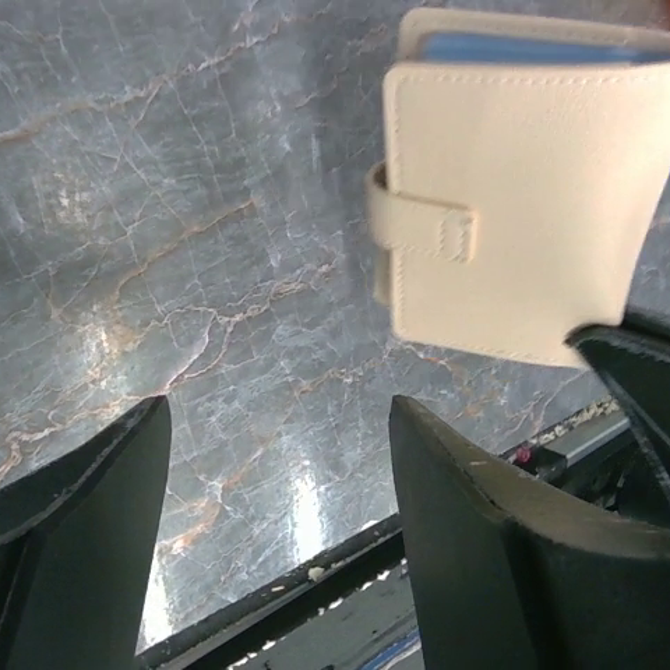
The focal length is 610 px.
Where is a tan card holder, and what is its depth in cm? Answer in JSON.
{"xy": [518, 182], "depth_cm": 16.1}
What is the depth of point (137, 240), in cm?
19.7
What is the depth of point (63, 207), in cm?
18.1
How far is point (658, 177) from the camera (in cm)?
15.5
